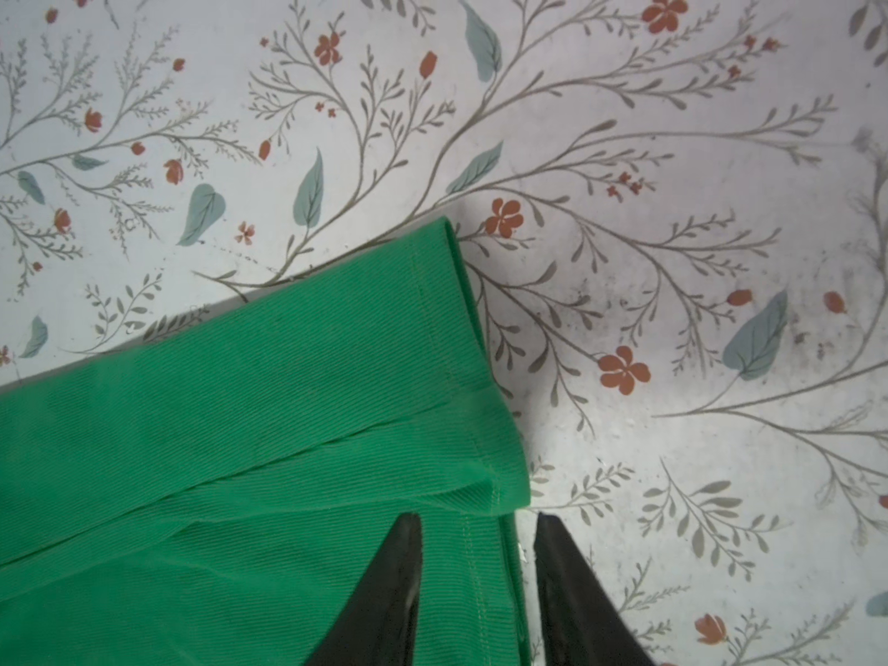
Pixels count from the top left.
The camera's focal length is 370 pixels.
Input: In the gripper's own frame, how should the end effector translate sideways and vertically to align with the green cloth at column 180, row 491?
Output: 14.1 centimeters left / 5.9 centimeters down
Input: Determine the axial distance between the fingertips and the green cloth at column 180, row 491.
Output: 6.5 centimeters
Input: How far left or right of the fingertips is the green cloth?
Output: 14.1 centimeters left
